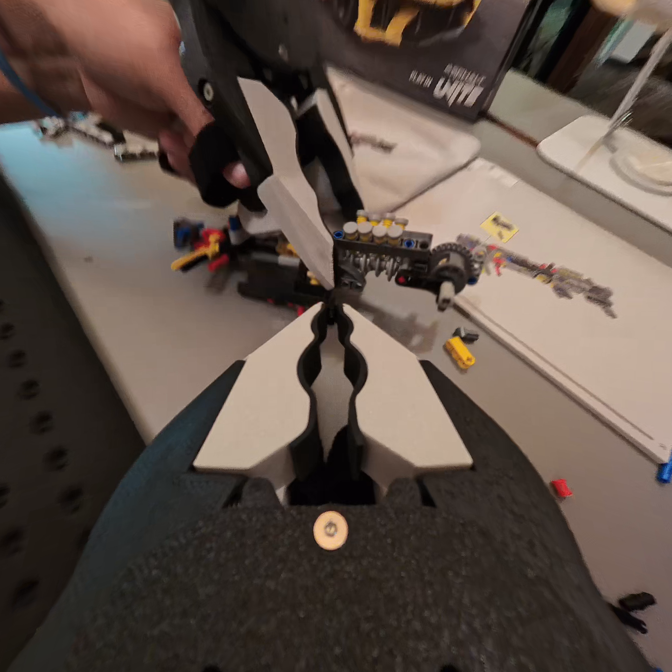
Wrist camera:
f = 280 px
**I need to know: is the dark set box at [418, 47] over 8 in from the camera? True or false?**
true

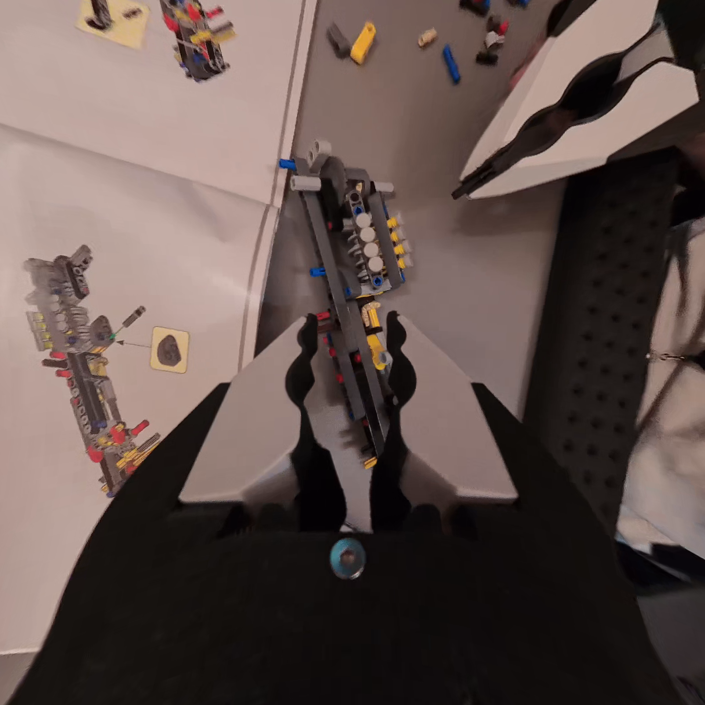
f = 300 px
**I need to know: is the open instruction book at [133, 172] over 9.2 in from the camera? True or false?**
false

